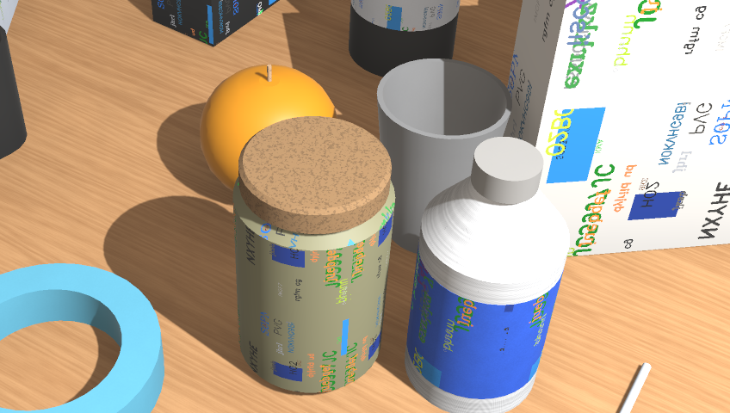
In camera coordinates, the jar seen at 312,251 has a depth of 45 cm.
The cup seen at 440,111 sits 60 cm from the camera.
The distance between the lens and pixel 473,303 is 46 cm.
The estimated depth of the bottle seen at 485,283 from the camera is 45 cm.
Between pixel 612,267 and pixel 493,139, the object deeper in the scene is pixel 612,267.
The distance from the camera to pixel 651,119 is 54 cm.
